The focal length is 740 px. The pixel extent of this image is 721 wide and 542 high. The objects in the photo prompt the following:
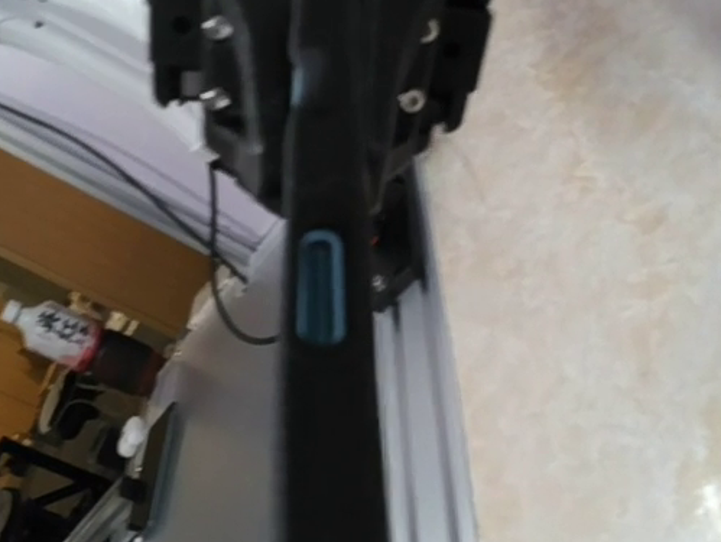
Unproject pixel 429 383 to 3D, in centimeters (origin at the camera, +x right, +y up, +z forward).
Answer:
(4.1, -6.7, 43.4)

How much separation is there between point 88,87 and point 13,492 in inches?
102.45

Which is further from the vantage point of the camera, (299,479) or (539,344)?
(539,344)

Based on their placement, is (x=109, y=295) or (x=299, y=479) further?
(x=109, y=295)

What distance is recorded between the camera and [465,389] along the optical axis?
401 millimetres

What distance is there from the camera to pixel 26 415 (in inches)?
207.00

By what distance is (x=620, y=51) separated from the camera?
1.390 ft

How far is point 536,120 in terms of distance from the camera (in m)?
0.471

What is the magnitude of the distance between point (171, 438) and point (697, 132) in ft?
2.092

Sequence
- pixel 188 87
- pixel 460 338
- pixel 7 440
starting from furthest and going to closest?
pixel 7 440, pixel 460 338, pixel 188 87

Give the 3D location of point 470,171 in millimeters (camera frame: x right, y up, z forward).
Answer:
(77, 70, 515)

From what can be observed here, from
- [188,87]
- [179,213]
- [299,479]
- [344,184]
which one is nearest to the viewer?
[299,479]

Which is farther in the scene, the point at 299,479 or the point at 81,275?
the point at 81,275

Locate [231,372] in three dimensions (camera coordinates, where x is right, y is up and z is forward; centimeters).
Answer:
(-13.0, -10.3, 73.6)

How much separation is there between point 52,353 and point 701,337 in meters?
0.863

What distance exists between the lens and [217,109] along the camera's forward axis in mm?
198

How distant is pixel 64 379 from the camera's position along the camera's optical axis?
3291 mm

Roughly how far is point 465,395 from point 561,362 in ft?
0.227

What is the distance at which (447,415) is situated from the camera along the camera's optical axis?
403 millimetres

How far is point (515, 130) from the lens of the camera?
487 millimetres

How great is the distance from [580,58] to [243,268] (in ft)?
1.672

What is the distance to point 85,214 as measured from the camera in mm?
1636

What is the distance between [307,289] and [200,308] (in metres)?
0.867
